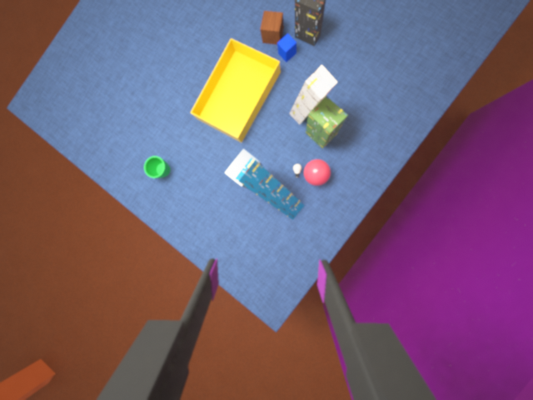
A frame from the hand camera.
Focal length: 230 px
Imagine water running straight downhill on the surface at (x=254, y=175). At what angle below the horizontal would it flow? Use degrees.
60°

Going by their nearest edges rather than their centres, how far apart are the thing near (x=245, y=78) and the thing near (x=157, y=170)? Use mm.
148mm

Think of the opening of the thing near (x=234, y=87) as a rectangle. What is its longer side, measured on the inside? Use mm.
223mm

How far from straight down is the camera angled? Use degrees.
7°

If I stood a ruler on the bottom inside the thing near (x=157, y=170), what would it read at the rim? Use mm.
41mm

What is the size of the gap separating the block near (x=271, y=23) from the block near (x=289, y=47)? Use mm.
16mm

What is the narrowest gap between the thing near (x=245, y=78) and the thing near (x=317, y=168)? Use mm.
193mm

